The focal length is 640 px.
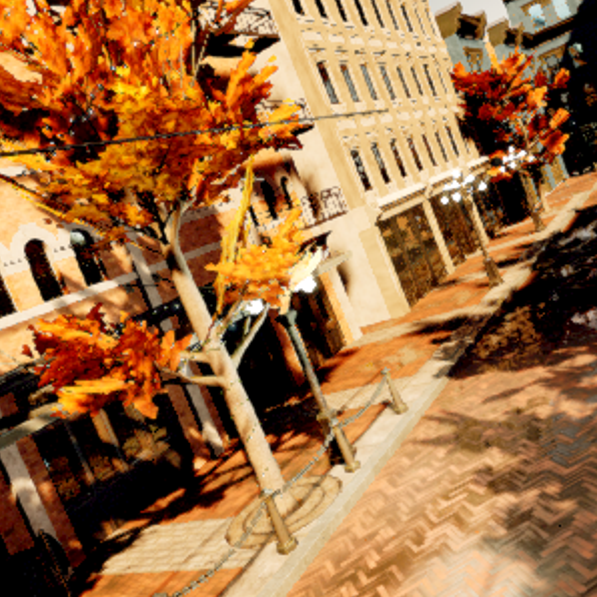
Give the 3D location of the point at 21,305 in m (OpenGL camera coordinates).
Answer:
(-4.74, -0.09, -11.48)

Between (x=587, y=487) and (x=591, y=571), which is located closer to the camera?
(x=591, y=571)

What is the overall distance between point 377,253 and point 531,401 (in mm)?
10446

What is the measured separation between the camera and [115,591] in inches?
378

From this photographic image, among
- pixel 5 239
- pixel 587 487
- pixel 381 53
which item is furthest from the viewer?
pixel 381 53

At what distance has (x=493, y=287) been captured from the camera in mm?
18975

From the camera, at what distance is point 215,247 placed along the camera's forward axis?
15.6m

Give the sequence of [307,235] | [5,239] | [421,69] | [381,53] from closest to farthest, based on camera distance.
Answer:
[5,239], [307,235], [381,53], [421,69]

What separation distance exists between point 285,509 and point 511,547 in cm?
370

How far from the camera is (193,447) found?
13.7m

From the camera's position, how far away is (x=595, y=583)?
5.78 m

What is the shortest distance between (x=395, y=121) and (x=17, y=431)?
759 inches

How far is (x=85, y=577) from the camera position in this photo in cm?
1058

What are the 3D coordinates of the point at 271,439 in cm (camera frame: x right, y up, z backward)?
(-51, -289, -1351)

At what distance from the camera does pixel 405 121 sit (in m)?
24.5

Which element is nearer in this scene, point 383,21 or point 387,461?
point 387,461

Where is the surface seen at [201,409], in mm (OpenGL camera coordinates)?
(-2000, -2310, -13875)

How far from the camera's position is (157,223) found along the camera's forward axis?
9.02 meters

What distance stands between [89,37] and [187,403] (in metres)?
8.35

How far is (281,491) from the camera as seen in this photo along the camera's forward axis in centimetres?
961

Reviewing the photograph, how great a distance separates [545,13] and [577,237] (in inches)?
1292

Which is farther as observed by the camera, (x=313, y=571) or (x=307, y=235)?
(x=307, y=235)

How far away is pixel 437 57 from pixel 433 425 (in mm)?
23957
